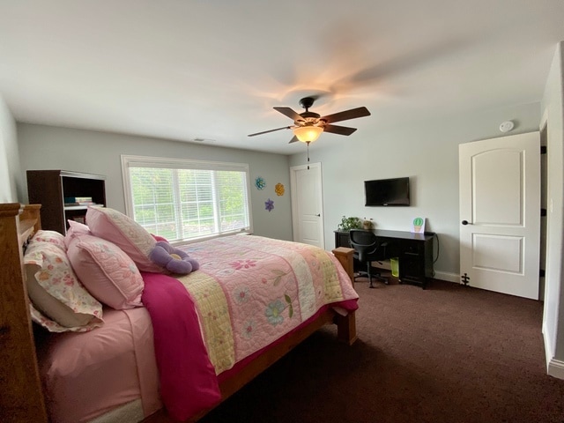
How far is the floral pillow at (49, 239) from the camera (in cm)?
133.6
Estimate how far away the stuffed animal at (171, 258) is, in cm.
160.3
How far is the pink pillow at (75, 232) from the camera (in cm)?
150.2
